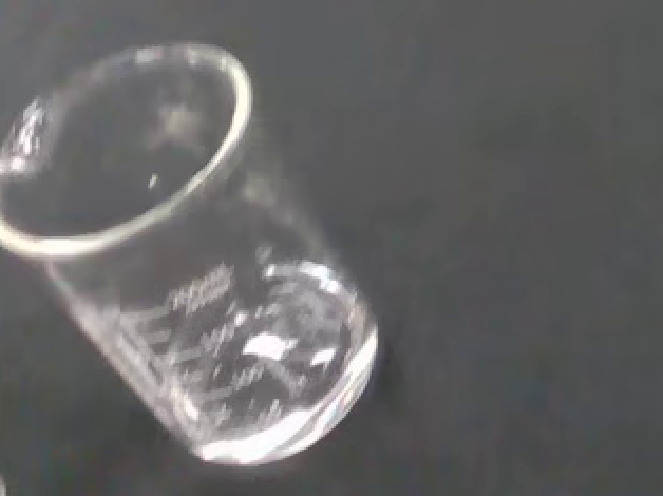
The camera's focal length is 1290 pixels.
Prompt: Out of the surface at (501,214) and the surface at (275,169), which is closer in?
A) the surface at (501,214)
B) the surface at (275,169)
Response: B

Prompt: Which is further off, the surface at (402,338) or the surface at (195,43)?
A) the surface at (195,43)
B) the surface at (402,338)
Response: A

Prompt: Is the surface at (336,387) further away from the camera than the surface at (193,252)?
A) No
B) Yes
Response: B

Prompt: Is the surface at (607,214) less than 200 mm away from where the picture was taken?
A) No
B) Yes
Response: A

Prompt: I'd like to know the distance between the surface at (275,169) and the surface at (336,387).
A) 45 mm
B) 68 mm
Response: B

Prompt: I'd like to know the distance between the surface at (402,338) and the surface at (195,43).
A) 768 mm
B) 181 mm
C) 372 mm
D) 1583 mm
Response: B

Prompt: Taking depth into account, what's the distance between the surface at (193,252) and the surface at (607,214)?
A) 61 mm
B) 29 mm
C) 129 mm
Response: C

